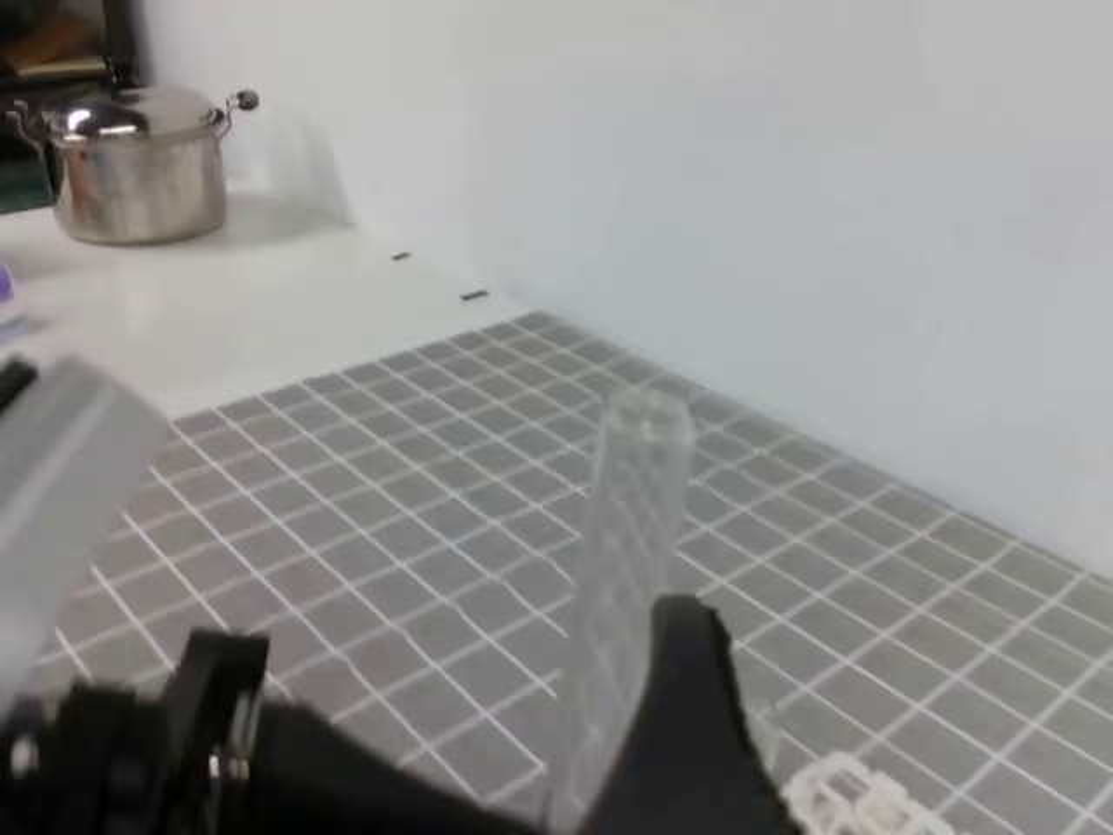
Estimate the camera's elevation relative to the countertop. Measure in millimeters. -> 404
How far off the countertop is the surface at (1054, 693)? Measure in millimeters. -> 0
